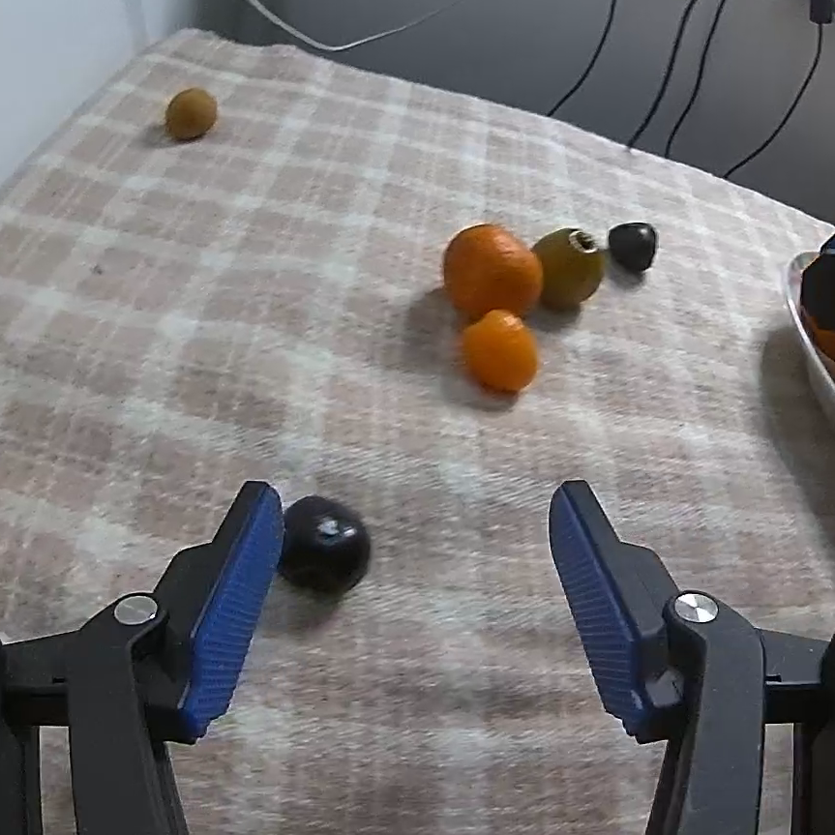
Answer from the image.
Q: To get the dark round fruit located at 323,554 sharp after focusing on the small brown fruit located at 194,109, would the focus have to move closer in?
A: Yes
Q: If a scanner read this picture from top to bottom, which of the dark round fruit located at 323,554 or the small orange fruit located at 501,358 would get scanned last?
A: The dark round fruit
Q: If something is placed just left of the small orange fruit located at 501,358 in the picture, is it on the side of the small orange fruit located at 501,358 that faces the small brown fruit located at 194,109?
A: Yes
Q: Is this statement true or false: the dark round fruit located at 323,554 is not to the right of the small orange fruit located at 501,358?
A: True
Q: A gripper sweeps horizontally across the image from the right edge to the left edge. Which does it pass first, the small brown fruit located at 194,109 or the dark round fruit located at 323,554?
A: The dark round fruit
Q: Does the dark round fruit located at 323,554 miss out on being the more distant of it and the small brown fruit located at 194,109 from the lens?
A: Yes
